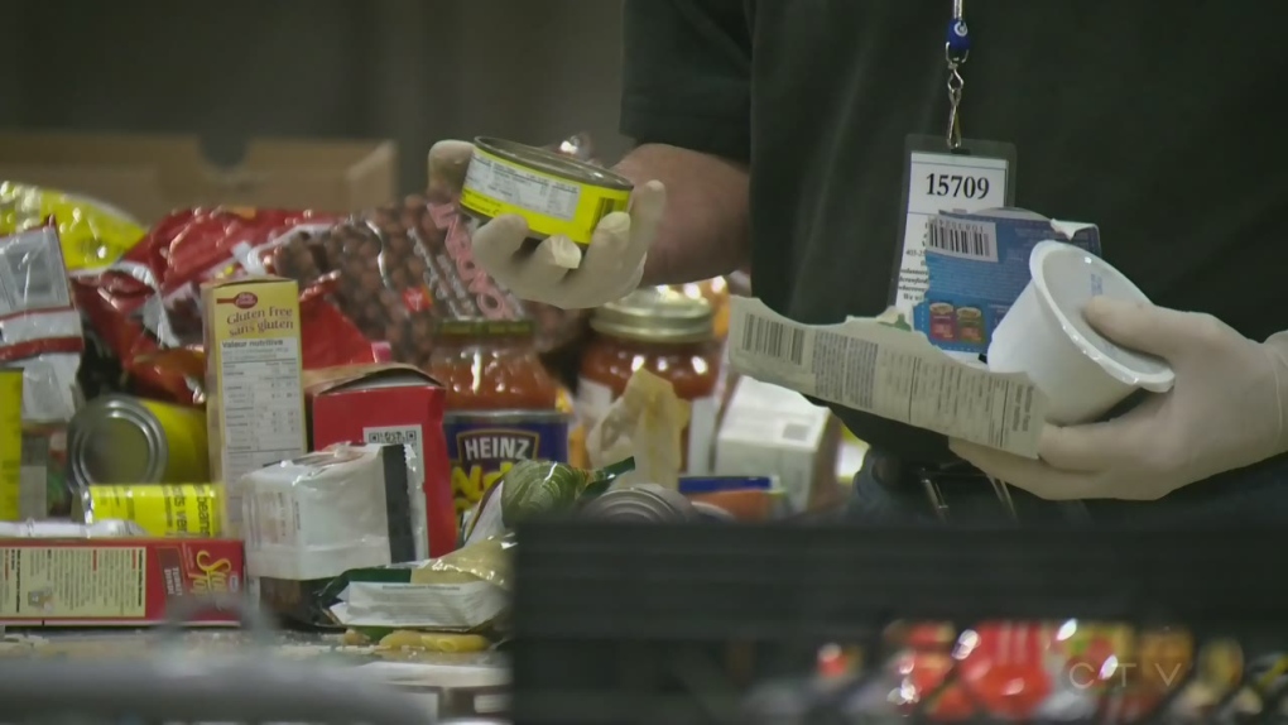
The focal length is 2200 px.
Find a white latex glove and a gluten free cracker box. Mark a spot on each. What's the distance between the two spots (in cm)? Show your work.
White latex glove: at (558, 254), depth: about 127.4 cm
Gluten free cracker box: at (253, 380), depth: about 136.5 cm
Gap in the image plane: about 20.6 cm
Depth gap = 136.5 - 127.4 = 9.1 cm
Total distance = sqrt(gap in the image plane^2 + depth gap^2) = sqrt(20.6^2 + 9.1^2) = 22.5 cm
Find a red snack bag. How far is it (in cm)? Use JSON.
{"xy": [173, 287], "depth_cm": 152.4}
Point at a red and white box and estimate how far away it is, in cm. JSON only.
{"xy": [389, 425], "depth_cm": 135.1}
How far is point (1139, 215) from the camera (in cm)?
131.5
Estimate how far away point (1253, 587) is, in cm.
84.8
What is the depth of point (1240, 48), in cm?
129.4
